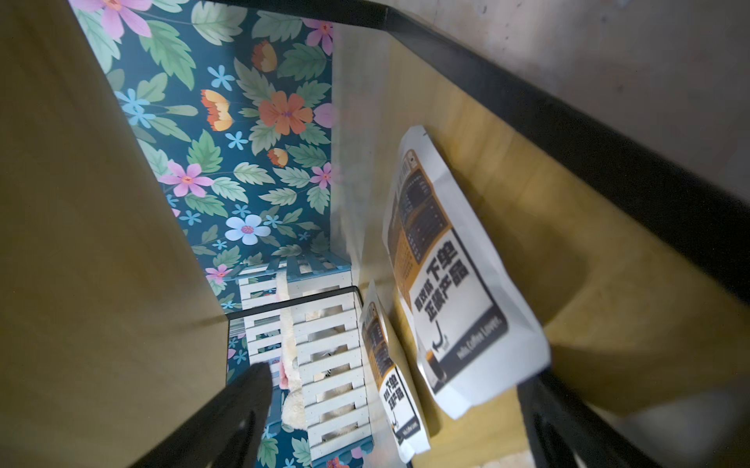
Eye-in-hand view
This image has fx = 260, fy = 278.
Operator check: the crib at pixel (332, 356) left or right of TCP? left
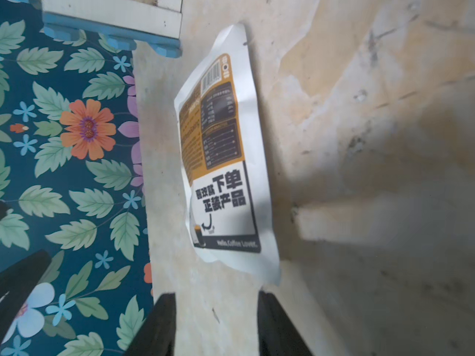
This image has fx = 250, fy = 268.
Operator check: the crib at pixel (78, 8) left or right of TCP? left
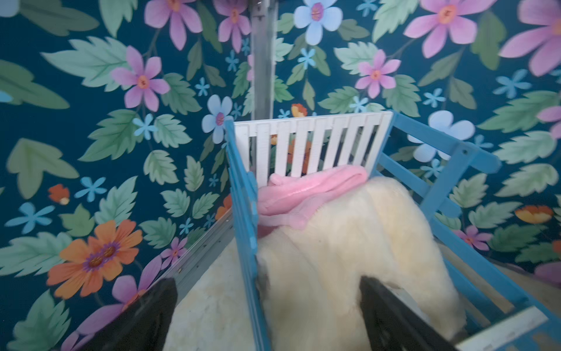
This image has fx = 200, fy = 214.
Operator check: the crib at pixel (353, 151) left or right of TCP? right
